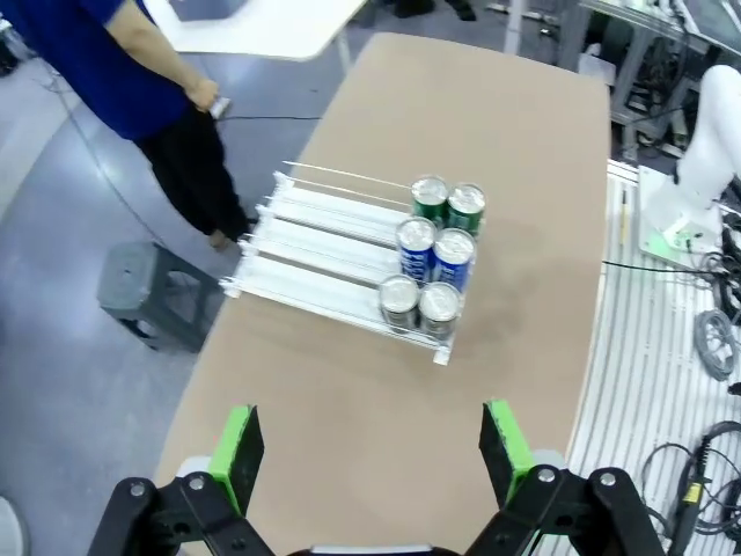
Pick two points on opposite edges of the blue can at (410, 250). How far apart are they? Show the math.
Actual size ≈ 4.3 cm
Edges: (398, 250), (432, 250)
Size in the image = 432 − 398 = 34 px
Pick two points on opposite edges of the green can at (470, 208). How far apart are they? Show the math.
Actual size ≈ 4.9 cm
Edges: (449, 202), (483, 212)
Size in the image = √((483 − 449)² + (212 − 202)²) = 35 px
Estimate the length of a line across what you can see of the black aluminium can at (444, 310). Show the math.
Actual size ≈ 4.9 cm
Edges: (419, 310), (459, 310)
Size in the image = 459 − 419 = 40 px
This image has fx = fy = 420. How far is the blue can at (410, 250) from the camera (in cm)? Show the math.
Distance = focal length × actual size / size in the image = 420 × 4.3 / 34 = 53.1 cm
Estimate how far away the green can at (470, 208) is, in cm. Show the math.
Distance = focal length × actual size / size in the image = 420 × 4.9 / 35 = 58.8 cm
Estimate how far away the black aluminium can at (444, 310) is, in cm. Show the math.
Distance = focal length × actual size / size in the image = 420 × 4.9 / 40 = 51.5 cm
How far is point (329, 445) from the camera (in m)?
0.581
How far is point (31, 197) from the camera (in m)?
2.131
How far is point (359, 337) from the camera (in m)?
0.640
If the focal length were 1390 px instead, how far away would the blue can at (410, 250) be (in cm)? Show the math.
Distance = focal length × actual size / size in the image = 1390 × 4.3 / 34 = 175.8 cm
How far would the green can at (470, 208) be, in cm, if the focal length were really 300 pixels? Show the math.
Distance = focal length × actual size / size in the image = 300 × 4.9 / 35 = 42.0 cm
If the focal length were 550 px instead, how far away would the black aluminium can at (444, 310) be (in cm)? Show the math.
Distance = focal length × actual size / size in the image = 550 × 4.9 / 40 = 67.4 cm
